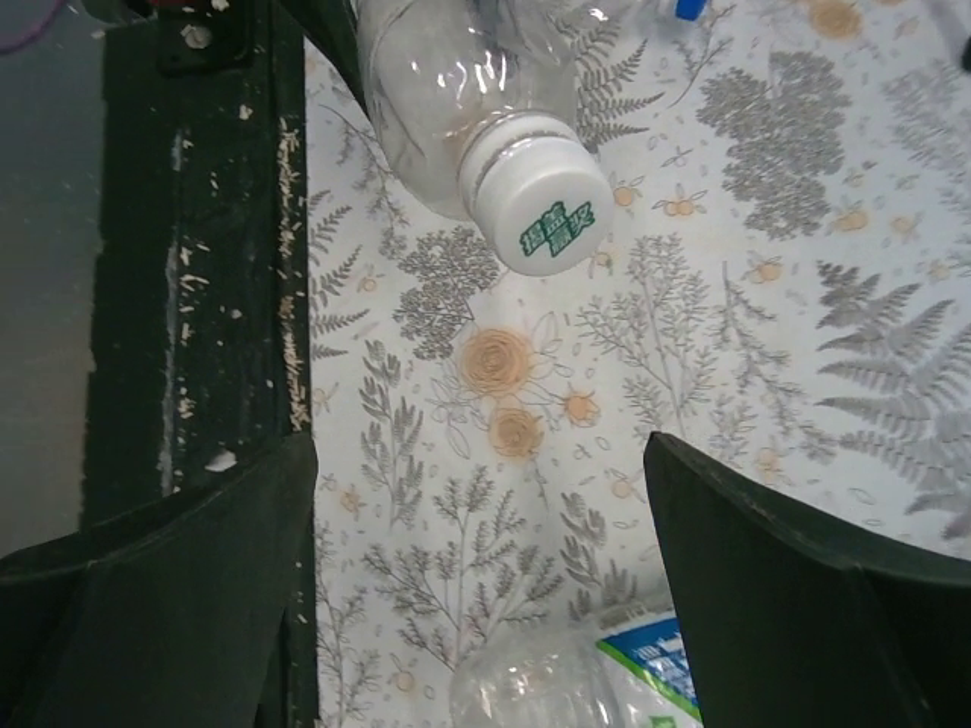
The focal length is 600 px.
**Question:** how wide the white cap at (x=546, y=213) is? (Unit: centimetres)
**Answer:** 2.8 centimetres.

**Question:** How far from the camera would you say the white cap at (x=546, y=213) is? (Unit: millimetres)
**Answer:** 127 millimetres.

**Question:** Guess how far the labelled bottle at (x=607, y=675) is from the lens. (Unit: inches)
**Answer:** 9.3 inches.

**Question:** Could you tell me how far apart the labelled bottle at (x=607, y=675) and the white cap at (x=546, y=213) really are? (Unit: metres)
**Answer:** 0.193 metres.

